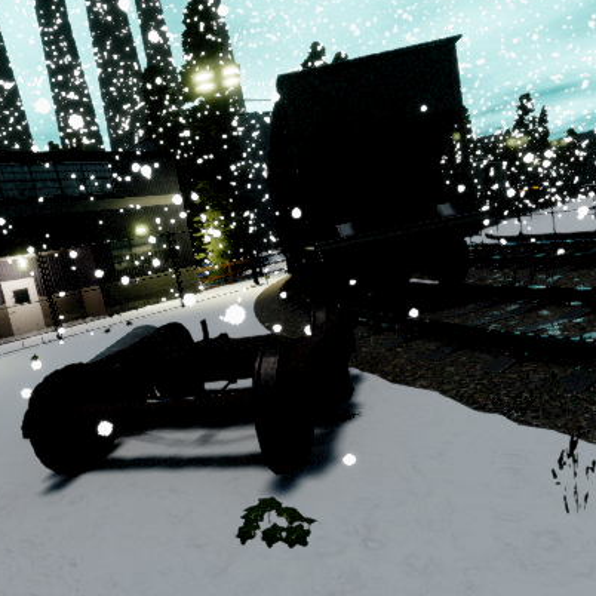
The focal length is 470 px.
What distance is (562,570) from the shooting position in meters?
2.24

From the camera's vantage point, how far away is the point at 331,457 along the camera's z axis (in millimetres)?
3681

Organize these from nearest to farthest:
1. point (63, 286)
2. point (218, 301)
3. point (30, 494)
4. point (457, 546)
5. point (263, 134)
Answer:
point (457, 546) → point (30, 494) → point (218, 301) → point (63, 286) → point (263, 134)

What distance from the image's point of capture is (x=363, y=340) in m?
7.11

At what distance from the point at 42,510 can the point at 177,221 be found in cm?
2327

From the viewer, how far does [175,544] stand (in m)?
2.79

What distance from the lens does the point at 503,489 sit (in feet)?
9.68

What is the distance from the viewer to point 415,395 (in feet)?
15.7

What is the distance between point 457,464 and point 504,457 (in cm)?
32

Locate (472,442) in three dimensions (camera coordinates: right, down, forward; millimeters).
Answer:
(1250, 1069, 3608)

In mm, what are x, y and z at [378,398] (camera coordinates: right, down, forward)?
(782, 1017, 4859)

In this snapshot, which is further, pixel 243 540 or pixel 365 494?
pixel 365 494

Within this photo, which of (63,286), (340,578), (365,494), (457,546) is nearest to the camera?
(340,578)

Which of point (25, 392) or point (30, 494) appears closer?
point (30, 494)

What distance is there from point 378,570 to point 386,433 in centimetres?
169

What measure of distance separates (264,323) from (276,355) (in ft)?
24.9

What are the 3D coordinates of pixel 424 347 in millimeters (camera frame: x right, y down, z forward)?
(1512, 626, 6035)

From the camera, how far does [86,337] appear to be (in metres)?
14.9

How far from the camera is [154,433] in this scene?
4786 millimetres

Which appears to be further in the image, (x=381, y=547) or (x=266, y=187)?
(x=266, y=187)

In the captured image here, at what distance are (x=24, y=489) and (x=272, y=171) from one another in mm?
13012

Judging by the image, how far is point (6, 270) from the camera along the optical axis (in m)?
20.2

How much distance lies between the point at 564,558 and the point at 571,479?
2.44ft
